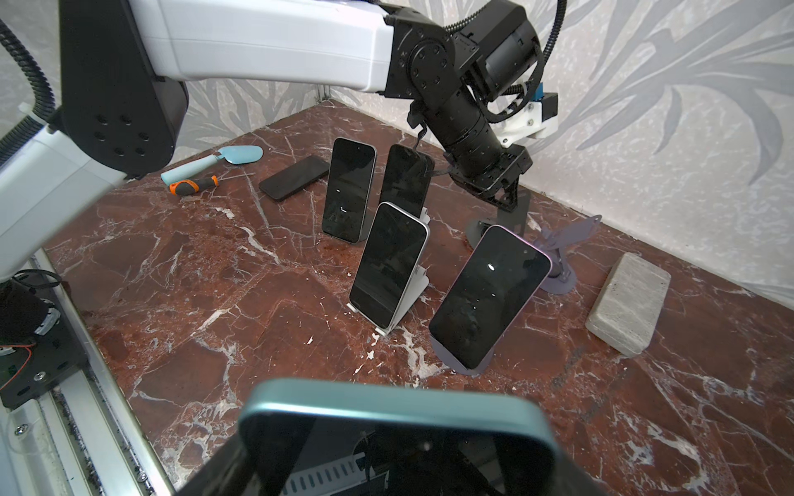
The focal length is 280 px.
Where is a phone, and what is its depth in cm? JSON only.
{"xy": [354, 156], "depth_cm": 41.8}
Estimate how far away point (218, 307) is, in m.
0.40
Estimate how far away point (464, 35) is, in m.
0.28
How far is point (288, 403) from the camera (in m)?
0.06
